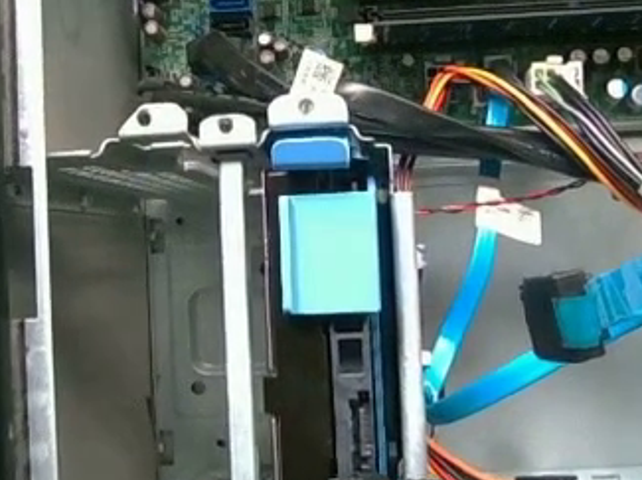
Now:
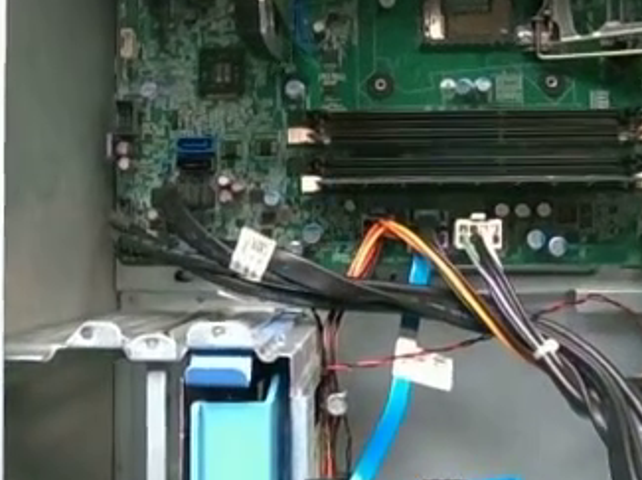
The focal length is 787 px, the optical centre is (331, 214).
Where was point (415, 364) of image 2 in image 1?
[500, 214]
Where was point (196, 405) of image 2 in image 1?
[284, 200]
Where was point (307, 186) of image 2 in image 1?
[361, 36]
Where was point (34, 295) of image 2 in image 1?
[65, 139]
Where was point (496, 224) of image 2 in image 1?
[576, 67]
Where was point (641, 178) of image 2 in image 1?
out of view
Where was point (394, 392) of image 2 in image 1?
[479, 243]
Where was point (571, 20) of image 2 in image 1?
out of view
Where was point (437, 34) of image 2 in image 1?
out of view
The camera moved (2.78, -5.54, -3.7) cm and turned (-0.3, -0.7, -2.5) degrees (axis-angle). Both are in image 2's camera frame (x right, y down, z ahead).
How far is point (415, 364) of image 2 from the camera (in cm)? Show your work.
Same point in image 1: (500, 214)
Lens distortion: small
With the camera's turn undone = (500, 214) rotated by (0.3, 0.7, 2.5) degrees = (510, 217)
Parallax in y = 217 - 364 = -147 px
Pixels from centre = 217 - 214 = 3 px
Depth = (focal length × move down - pixels from centre × move ahead) / parallax = (787 × (-5.54) - 3 × (-3.7)) / (-147) = (-4359.98 - (-11.1)) / (-147) = -4348.88 / (-147) = 29.6 cm
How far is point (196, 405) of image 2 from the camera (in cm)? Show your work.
Same point in image 1: (284, 200)
Lens distortion: small
With the camera's turn undone = (284, 200) rotated by (0.3, 0.7, 2.5) degrees = (294, 194)
Parallax in y = 194 - 405 = -211 px
Pixels from centre = 194 - 214 = -20 px
Depth = (focal length × move down - pixels from centre × move ahead) / parallax = (787 × (-5.54) - (-20) × (-3.7)) / (-211) = (-4359.98 - 74) / (-211) = -4433.98 / (-211) = 21.0 cm
